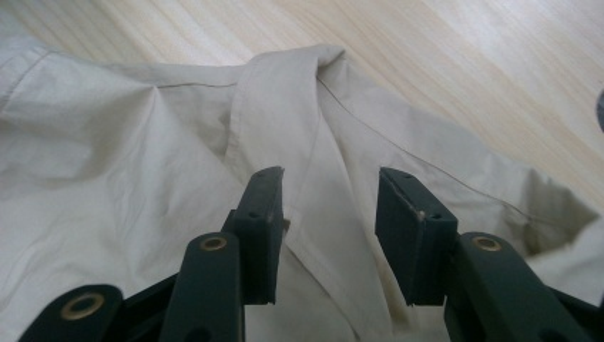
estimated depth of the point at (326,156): 14 cm
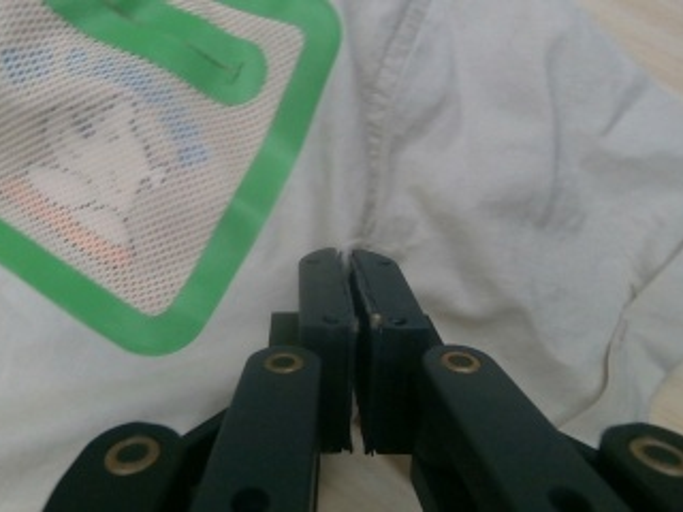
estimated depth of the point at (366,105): 13 cm
